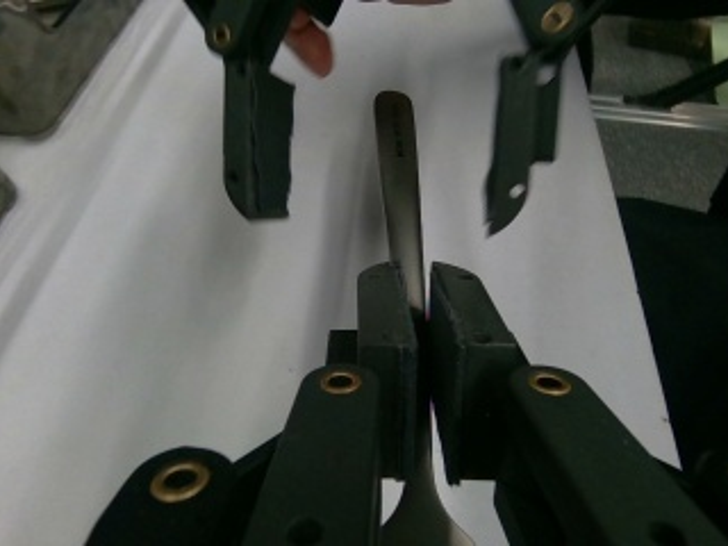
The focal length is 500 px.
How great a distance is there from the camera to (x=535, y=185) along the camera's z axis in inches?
8.75

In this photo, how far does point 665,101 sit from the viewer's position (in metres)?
1.163

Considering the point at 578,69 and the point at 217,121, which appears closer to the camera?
the point at 217,121

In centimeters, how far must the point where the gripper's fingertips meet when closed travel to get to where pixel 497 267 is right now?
9.5

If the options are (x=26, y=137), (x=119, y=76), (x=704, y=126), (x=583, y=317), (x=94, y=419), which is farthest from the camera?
(x=704, y=126)

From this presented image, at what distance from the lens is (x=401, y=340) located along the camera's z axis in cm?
7.8

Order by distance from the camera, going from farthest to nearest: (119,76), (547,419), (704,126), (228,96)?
1. (704,126)
2. (119,76)
3. (228,96)
4. (547,419)

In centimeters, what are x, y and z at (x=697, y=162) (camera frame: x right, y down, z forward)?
(75.2, -24.9, 109.5)

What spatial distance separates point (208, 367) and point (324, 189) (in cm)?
9.2

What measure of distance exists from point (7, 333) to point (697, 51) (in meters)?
1.583

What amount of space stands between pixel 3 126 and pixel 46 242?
6.9 cm

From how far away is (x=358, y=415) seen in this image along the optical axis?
64 mm

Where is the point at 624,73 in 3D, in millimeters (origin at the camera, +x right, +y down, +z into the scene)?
(670, -512, 1252)

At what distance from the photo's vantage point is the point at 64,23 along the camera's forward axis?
0.776ft

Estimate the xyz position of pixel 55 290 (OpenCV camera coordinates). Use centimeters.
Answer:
(-11.8, 0.7, 19.0)

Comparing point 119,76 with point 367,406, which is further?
point 119,76

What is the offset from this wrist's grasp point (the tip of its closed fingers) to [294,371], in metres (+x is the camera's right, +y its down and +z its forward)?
(-0.035, 0.027, 0.060)

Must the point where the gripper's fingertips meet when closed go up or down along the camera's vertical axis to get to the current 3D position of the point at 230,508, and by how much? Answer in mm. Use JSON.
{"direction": "down", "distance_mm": 19}

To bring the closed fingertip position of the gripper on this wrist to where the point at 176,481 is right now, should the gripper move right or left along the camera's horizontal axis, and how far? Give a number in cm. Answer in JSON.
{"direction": "left", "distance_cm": 3.3}

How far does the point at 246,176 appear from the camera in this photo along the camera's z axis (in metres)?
0.132

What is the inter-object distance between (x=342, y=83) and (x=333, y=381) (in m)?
0.222

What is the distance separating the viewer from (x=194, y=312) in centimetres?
18.6

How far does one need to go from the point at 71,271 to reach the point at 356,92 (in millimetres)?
157

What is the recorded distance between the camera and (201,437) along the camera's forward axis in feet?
0.528

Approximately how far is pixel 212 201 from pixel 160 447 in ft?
0.340

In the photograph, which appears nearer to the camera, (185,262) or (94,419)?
(94,419)

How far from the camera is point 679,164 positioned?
109.2 centimetres
